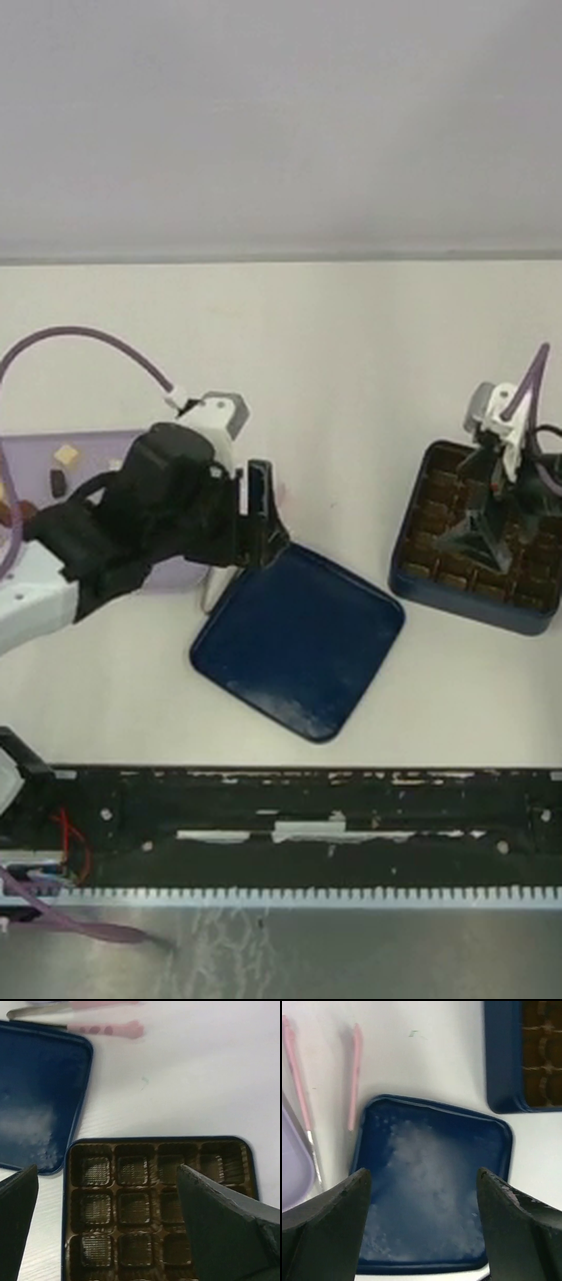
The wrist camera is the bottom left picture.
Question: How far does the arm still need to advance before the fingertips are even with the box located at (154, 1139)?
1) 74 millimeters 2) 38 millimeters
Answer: 1

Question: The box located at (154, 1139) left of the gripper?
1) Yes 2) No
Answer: 2

